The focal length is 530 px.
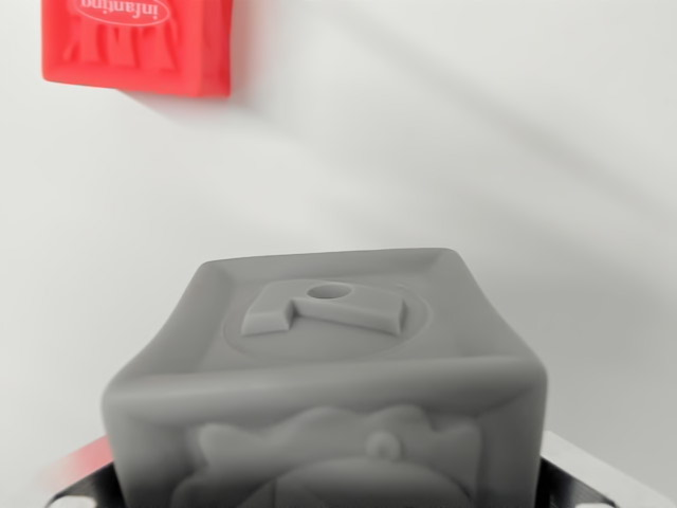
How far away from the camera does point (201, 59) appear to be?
0.18 metres

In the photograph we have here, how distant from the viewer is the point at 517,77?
0.767ft

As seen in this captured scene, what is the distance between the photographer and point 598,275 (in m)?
0.26

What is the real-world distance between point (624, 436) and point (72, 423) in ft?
0.94

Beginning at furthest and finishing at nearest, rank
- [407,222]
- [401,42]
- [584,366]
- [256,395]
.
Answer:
[584,366] > [407,222] > [401,42] > [256,395]

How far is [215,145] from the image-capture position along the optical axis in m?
0.24

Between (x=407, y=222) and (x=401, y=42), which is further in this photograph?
(x=407, y=222)

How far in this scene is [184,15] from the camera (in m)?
0.18

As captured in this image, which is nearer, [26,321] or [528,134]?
[528,134]

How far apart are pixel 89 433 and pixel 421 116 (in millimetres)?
231

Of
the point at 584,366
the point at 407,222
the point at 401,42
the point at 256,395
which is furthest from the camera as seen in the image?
the point at 584,366

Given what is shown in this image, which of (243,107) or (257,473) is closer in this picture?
(257,473)

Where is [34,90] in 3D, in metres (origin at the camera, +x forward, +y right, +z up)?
(0.234, -0.136, 0.072)

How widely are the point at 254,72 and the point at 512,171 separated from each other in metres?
0.12

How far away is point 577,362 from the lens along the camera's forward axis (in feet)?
0.89

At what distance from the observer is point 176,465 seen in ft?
0.24

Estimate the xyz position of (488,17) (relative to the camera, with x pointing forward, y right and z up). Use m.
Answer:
(0.227, 0.059, 0.100)

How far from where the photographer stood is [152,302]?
26.1 cm

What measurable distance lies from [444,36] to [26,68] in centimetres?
17.9

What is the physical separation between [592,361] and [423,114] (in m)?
0.15

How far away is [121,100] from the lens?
0.772 ft

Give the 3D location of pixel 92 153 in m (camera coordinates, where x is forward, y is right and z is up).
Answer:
(0.242, -0.114, 0.046)

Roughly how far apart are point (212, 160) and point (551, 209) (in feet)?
0.52
